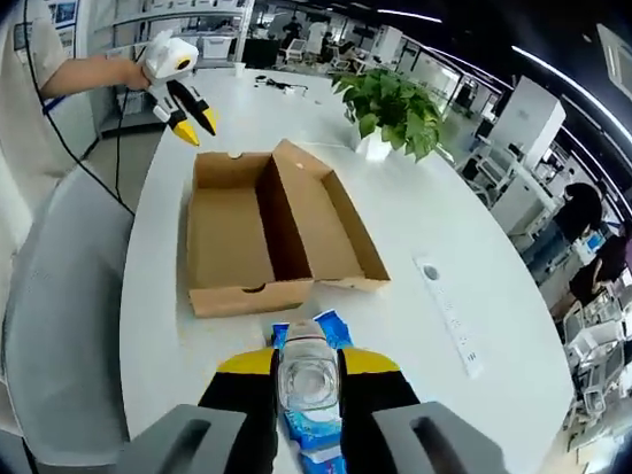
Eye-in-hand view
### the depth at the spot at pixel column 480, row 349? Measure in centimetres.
The spot at pixel column 480, row 349 appears at a camera distance of 39.0 cm.

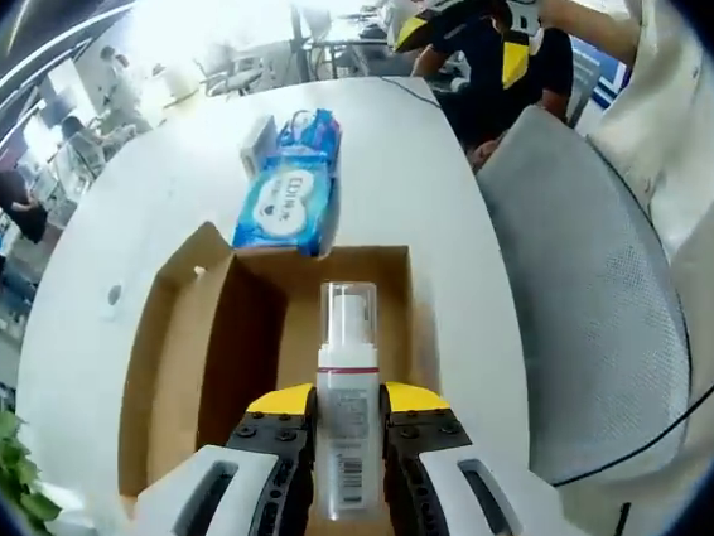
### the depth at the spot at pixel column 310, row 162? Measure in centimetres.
The spot at pixel column 310, row 162 appears at a camera distance of 35.9 cm.

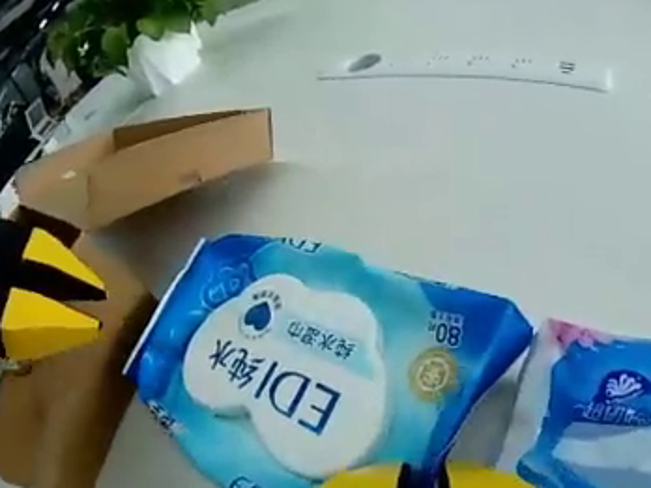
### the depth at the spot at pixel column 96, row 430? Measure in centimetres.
The spot at pixel column 96, row 430 appears at a camera distance of 20.0 cm.

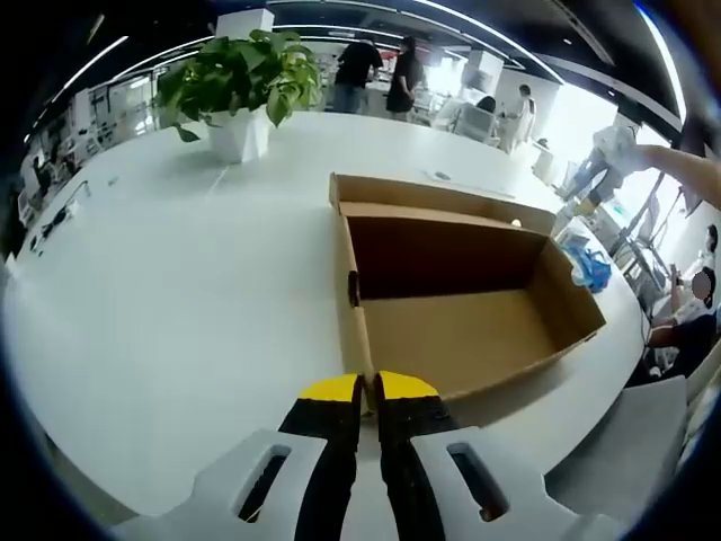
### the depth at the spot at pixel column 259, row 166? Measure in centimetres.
The spot at pixel column 259, row 166 appears at a camera distance of 42.3 cm.

